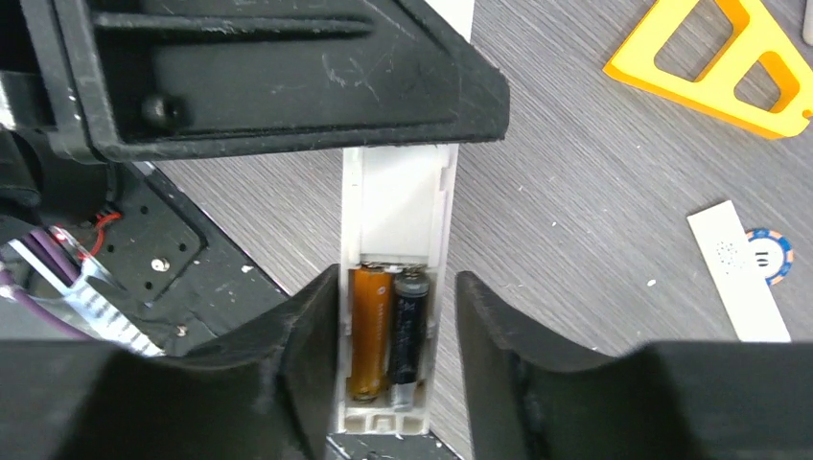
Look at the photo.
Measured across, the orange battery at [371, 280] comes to 1.0 centimeters.
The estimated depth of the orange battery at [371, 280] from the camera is 11.3 centimeters.
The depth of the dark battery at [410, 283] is 11.5 centimeters.
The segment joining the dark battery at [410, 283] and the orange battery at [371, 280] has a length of 1.1 centimeters.
